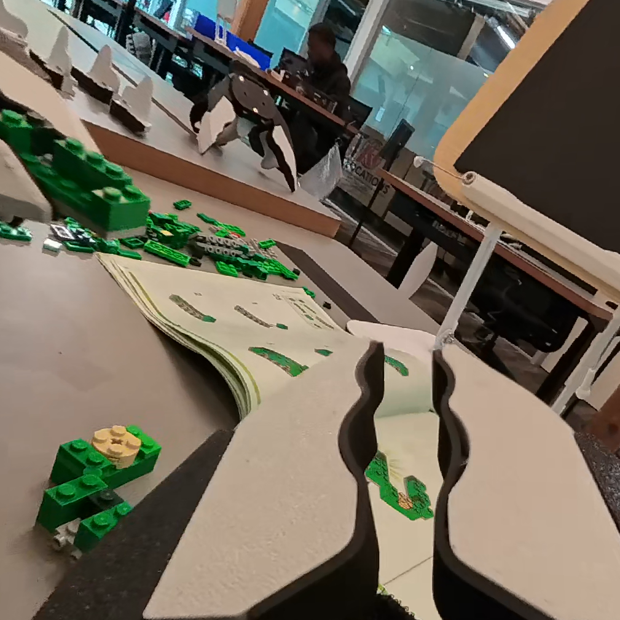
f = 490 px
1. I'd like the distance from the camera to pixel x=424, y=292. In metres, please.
Roughly 4.120 m.
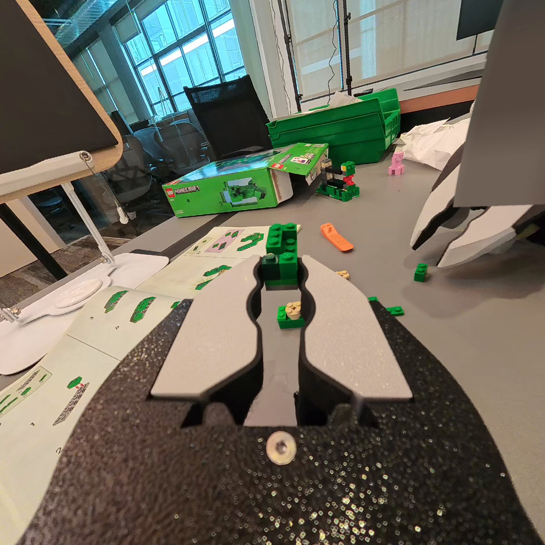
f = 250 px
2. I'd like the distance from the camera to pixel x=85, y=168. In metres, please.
Roughly 0.330 m.
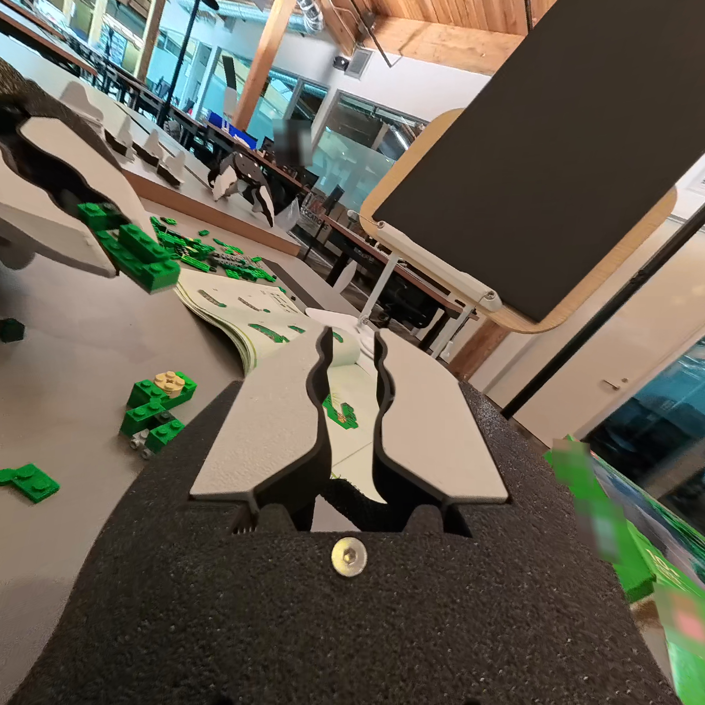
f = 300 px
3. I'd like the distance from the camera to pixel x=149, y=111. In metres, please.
Roughly 4.568 m.
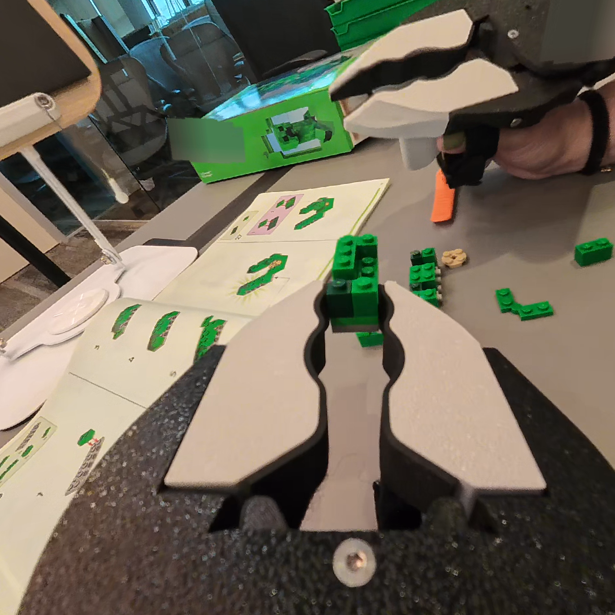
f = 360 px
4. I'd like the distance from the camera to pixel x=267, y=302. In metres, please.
Roughly 0.288 m.
